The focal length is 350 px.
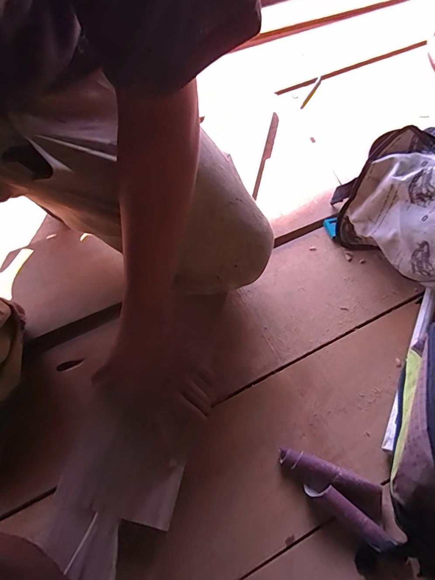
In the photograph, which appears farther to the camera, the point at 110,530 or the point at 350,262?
the point at 350,262

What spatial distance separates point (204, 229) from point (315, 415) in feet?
0.991

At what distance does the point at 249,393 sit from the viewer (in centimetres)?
50.8

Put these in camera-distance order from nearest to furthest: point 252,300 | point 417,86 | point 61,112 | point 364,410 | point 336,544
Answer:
point 61,112 → point 336,544 → point 364,410 → point 252,300 → point 417,86

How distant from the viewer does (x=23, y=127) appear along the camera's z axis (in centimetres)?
33.7

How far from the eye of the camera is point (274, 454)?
0.466 metres

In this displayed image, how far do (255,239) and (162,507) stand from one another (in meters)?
0.345

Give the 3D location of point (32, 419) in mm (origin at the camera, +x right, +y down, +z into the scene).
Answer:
(-254, 179, 480)

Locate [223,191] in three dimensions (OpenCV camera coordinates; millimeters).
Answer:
(8, -124, 436)

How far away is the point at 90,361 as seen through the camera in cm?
53.3

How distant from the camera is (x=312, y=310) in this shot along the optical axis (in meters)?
0.571

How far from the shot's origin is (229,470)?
456mm

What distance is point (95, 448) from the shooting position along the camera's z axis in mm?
447

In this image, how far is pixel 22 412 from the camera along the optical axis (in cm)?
48.2

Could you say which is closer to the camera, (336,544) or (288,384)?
(336,544)

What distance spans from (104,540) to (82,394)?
0.597 ft

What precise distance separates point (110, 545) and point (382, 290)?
20.78 inches

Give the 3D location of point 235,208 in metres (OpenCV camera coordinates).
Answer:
(0.022, -0.103, 0.443)

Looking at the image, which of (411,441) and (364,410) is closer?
(411,441)

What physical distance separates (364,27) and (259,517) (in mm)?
1230

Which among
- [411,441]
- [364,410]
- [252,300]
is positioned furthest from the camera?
[252,300]

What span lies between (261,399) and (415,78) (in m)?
0.951

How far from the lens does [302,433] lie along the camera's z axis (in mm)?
483
